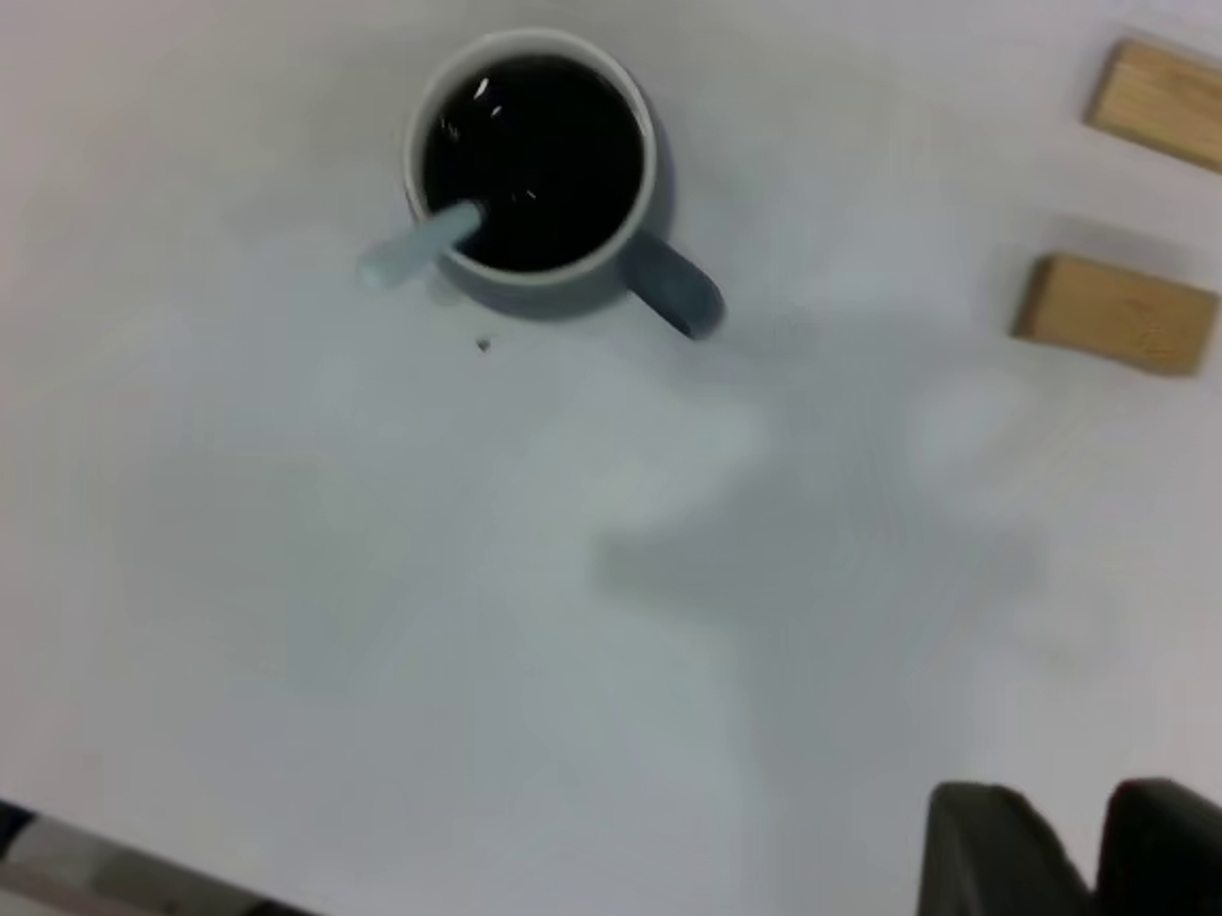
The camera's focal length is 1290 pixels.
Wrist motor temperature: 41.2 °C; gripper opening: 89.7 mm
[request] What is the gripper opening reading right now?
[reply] The gripper opening reads 89.7 mm.
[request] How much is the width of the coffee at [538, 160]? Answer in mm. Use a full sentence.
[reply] The real-world width of the coffee at [538, 160] is close to 70 millimeters.
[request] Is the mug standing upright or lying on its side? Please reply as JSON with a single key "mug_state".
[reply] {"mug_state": "upright"}
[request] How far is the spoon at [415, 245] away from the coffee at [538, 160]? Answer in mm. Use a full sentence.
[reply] The spoon at [415, 245] and the coffee at [538, 160] sit about 55 millimeters from each other.
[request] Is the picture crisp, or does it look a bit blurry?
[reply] It looks a bit blurry, with soft edges and little fine detail.
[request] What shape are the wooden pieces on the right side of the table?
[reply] They are rectangular blocks.
